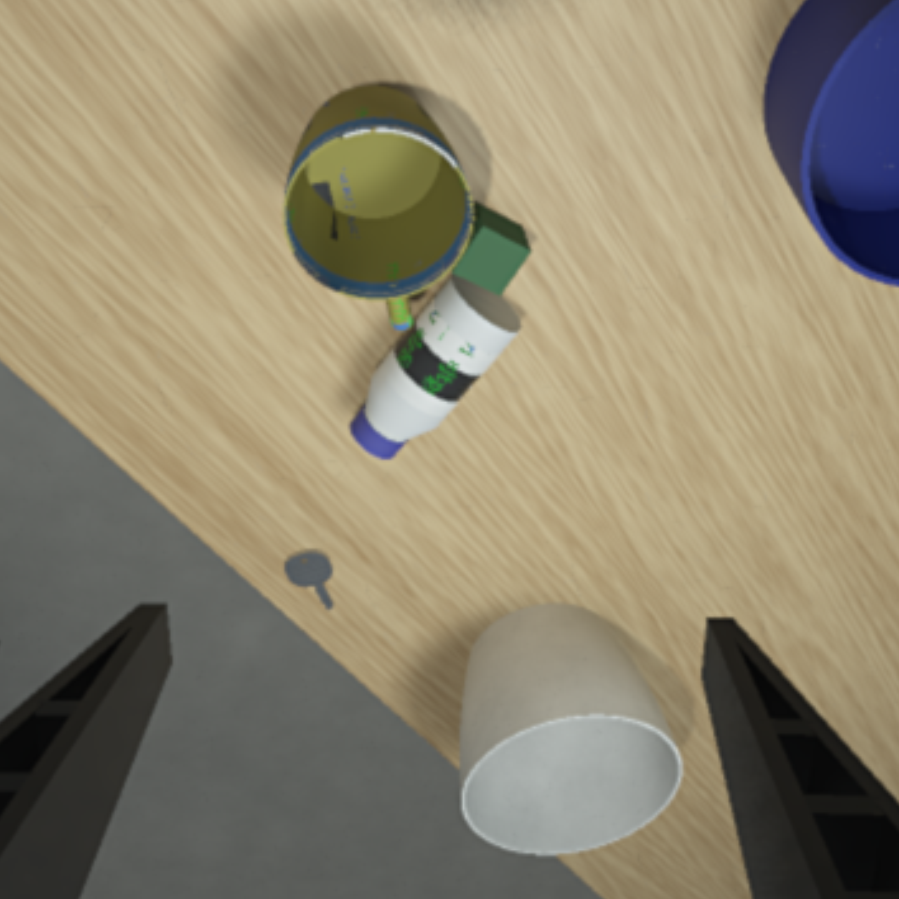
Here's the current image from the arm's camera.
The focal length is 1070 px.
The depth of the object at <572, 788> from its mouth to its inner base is 9.6 cm.
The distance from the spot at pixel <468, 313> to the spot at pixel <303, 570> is 22.1 cm.
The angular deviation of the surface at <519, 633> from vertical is 14°.
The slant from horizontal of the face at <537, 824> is 86°.
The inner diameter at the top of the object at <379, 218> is 7.7 cm.
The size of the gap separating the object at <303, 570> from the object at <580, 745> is 9.7 cm.
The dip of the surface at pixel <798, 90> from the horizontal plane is 84°.
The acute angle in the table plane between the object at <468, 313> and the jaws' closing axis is 53°.
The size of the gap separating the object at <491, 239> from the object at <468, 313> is 0.7 cm.
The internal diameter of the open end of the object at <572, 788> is 12.9 cm.
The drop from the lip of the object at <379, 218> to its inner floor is 6.6 cm.
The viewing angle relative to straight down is 39°.
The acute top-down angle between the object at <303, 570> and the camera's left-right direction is 74°.
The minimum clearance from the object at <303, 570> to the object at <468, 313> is 10.1 cm.
